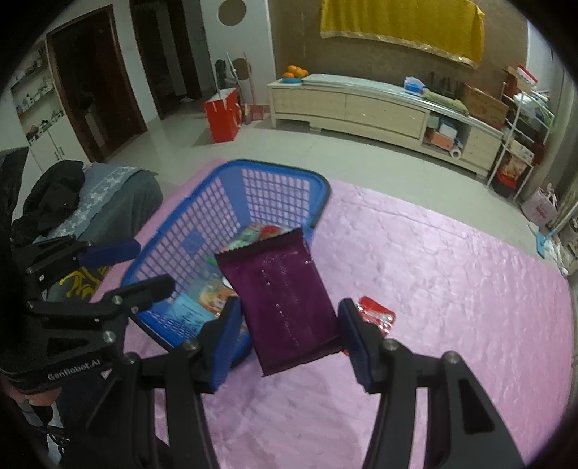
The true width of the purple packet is 46 millimetres.
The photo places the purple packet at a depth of 113 millimetres.
